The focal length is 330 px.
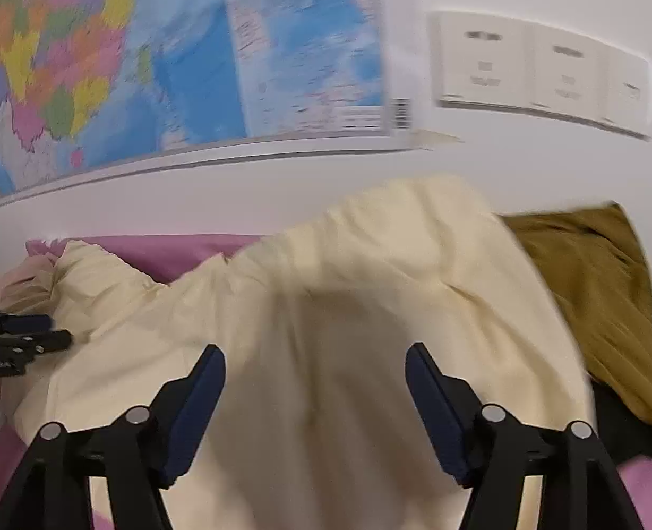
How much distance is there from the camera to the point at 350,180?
1.006 feet

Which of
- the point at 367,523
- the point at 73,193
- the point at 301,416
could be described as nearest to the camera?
the point at 367,523

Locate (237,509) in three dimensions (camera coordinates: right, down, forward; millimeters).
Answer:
(-44, 126, 130)

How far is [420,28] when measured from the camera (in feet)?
0.695

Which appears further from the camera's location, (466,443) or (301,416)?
(301,416)

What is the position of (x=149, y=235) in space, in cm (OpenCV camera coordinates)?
(-23.6, -4.0, 39.4)

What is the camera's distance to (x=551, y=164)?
24.9cm

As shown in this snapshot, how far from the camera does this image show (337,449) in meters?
0.145

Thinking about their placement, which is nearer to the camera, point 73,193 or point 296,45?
point 296,45

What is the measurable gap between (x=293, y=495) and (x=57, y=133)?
513 millimetres

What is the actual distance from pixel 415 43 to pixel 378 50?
0.107ft

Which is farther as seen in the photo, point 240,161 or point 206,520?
point 240,161

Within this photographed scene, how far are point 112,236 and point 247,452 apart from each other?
0.402 metres

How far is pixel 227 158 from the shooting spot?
31.6 centimetres

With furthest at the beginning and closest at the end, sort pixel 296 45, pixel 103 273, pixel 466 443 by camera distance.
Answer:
pixel 103 273 → pixel 296 45 → pixel 466 443

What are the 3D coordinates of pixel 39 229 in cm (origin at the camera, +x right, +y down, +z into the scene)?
(-54.5, -6.9, 44.2)

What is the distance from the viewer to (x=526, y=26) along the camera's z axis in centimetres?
18.3

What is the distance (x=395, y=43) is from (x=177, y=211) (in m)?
0.303

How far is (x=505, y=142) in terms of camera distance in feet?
0.824

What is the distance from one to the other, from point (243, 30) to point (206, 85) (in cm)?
6.8

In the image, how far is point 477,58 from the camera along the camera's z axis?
0.214 metres

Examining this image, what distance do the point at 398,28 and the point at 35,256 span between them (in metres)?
0.676

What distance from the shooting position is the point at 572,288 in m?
0.179
